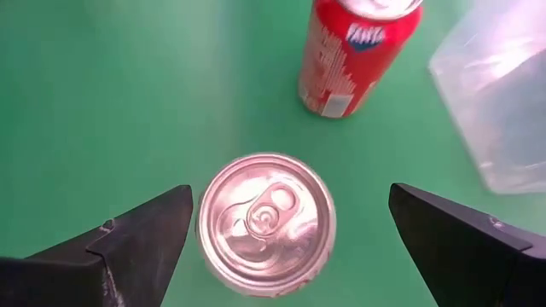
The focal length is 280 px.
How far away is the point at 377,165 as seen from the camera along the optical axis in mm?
249

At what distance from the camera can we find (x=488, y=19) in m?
0.297

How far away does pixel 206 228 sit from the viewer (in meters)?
0.117

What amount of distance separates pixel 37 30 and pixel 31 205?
0.607ft

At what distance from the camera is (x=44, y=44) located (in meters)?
0.280

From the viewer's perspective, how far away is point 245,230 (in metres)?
0.119

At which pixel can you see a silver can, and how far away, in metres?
(266, 223), 0.120 metres

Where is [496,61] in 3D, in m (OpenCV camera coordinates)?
(0.230, -0.095, 0.281)

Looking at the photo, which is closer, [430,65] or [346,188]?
[346,188]

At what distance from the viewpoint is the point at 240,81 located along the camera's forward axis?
271 mm

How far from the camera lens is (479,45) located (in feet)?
0.942

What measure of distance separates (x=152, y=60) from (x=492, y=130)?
1.108 feet

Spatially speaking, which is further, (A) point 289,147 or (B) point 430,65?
(B) point 430,65

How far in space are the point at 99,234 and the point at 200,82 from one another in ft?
0.734

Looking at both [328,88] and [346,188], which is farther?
[346,188]

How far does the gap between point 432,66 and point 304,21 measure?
0.139 m

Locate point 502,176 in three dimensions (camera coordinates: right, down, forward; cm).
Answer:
(20.9, 2.0, 24.7)

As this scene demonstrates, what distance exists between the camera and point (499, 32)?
29.2 centimetres
